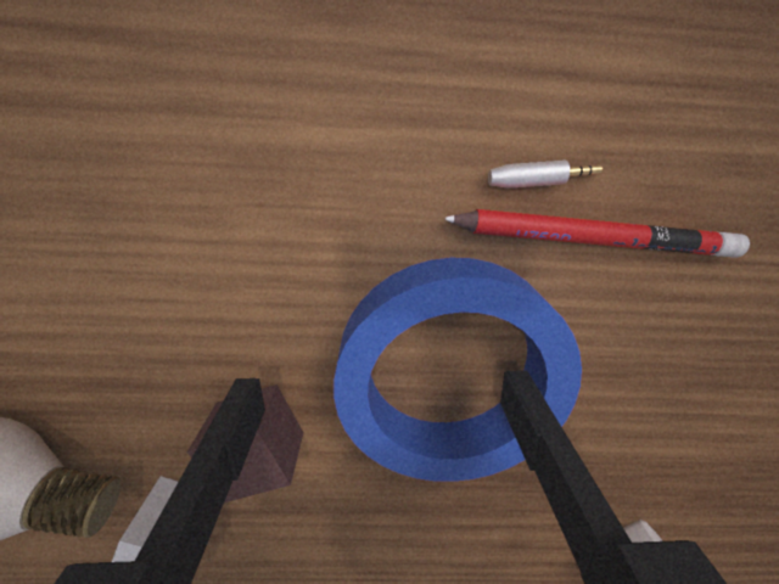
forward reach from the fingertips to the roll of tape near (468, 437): 1.2 centimeters
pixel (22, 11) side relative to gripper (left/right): Left
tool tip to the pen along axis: 1.5 centimeters
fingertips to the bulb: 15.3 centimeters
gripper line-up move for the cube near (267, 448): Left: 4.9 centimeters, down: 2.2 centimeters
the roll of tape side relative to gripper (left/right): Right
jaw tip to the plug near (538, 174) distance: 10.4 centimeters
